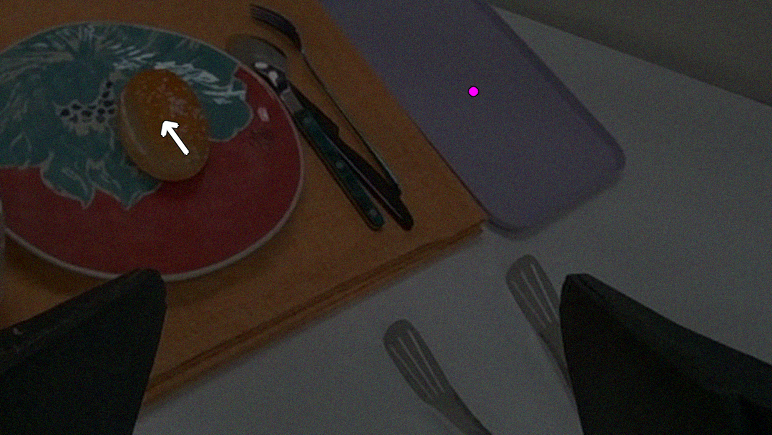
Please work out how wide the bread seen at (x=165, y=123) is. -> 0.056 m
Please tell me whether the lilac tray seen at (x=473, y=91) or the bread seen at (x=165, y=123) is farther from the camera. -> The lilac tray
